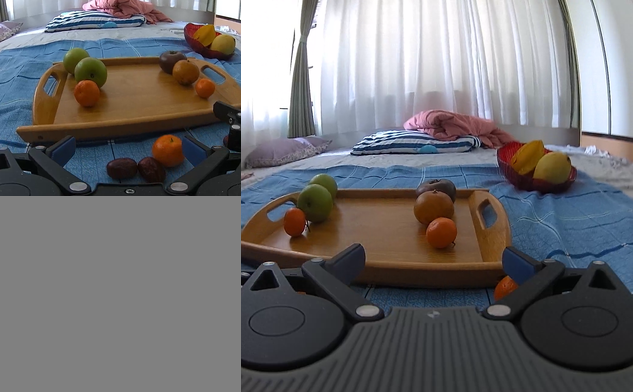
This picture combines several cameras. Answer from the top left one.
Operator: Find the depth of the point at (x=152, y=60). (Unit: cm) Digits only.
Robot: 43.1
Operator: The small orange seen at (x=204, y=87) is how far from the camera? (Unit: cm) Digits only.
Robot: 27.5
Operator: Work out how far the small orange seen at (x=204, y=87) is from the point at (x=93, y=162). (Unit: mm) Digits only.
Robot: 220
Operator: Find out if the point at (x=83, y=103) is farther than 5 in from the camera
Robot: Yep.
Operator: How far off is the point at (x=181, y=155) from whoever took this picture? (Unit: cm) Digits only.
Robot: 16.7
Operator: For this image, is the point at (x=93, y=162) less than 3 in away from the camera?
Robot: Nope.
